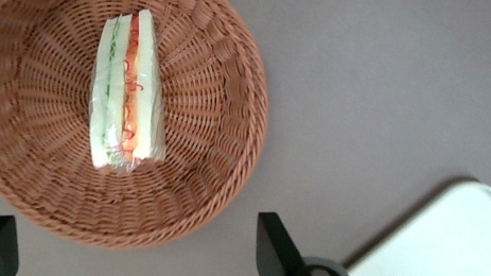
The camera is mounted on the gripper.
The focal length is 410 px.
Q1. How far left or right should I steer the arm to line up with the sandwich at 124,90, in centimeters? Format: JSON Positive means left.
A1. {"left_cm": 4.0}

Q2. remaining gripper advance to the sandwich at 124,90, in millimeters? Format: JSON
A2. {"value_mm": 177}

